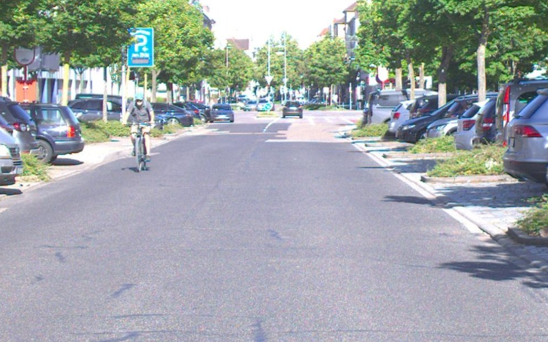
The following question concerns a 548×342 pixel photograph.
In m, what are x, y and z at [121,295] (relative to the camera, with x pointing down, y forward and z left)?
(0.95, 14.79, 1.17)

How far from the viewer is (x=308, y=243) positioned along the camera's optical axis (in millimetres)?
20192

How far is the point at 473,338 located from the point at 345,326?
2.88ft

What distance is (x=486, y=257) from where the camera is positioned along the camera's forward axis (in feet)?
63.0

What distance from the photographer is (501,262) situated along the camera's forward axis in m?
18.3

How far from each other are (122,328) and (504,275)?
494 cm

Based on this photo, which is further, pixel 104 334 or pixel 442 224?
pixel 442 224

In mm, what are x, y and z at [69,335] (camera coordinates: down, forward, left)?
(1048, 12399, 1314)

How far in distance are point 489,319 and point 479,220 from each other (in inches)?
431

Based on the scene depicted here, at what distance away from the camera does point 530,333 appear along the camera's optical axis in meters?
12.7

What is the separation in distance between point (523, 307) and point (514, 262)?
4271 millimetres

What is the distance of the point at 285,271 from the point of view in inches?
655

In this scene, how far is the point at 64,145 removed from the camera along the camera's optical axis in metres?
46.1

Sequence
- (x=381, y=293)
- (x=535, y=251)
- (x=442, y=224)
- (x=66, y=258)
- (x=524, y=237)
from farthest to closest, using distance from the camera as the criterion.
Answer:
(x=442, y=224) → (x=524, y=237) → (x=535, y=251) → (x=66, y=258) → (x=381, y=293)

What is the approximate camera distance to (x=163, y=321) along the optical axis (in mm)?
13172

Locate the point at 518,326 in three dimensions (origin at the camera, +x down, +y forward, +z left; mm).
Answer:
(1052, 13061, -1662)

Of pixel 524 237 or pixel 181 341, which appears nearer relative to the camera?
pixel 181 341

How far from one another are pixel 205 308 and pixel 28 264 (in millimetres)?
4151

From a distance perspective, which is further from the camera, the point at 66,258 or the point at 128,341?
the point at 66,258

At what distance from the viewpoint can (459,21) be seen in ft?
163

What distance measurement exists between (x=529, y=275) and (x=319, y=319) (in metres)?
4.02

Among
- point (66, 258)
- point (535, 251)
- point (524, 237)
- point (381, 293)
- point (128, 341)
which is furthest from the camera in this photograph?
point (524, 237)

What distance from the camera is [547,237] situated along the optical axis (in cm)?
2005
